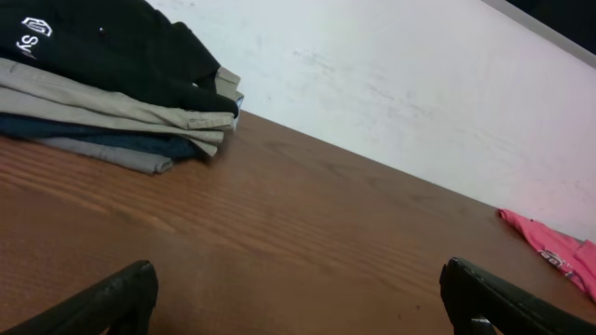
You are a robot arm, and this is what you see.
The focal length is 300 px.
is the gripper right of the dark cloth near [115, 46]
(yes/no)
Yes.
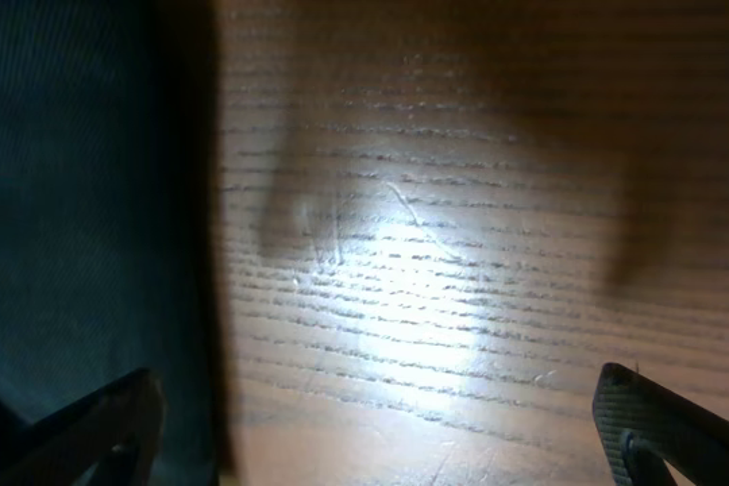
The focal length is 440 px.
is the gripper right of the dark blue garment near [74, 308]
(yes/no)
Yes.
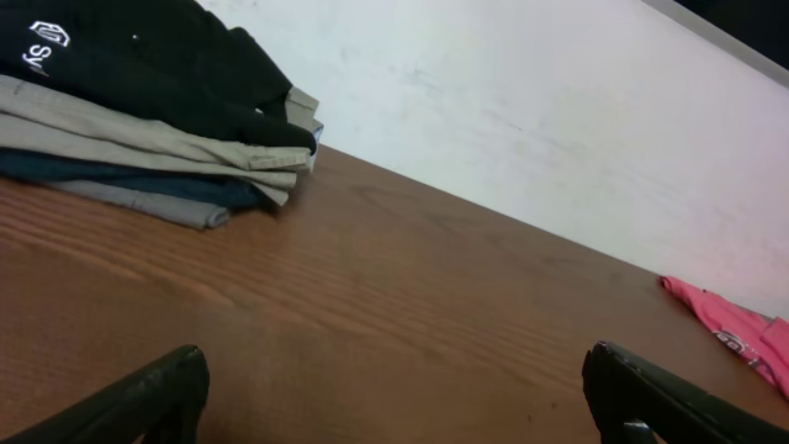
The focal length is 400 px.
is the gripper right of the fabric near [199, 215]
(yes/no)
Yes.
